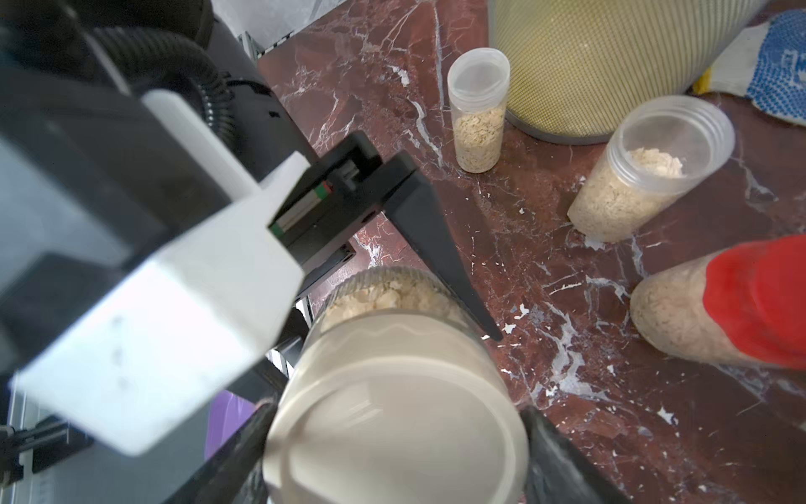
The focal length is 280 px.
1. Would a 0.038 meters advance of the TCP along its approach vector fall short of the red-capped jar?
yep
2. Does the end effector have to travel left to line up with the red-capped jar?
nope
